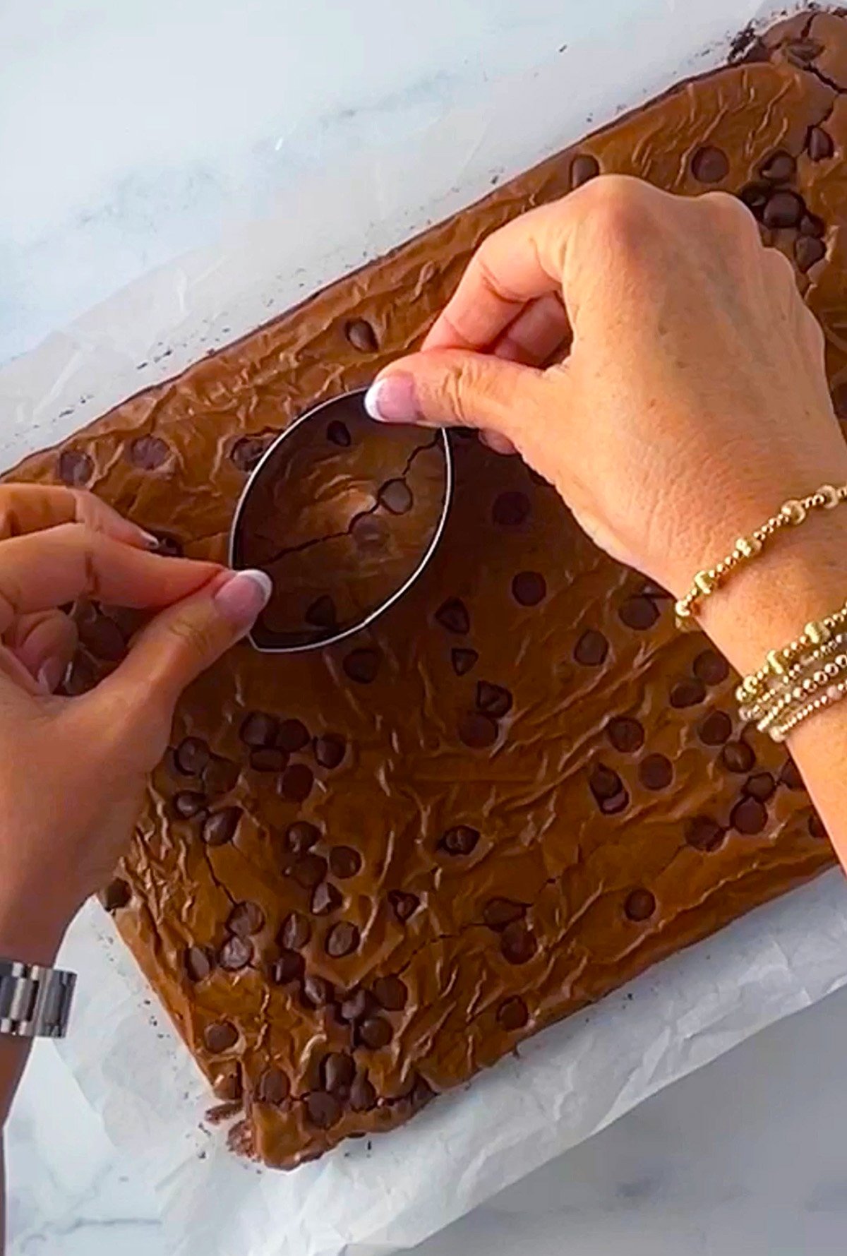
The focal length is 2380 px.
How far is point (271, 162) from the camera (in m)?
0.80
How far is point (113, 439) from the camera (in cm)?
70.5
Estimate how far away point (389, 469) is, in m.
0.69
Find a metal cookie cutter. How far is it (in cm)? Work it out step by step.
Position in the image: (272, 474)
Edge pixels: (285, 652), (363, 388)
Size in pixels = √((363 − 285)² + (652 − 388)²) = 275 px
True size ≈ 8.0 cm
Distance = focal length × true size ÷ size in pixels = 2380 × 8.0 ÷ 275 = 69.2 cm
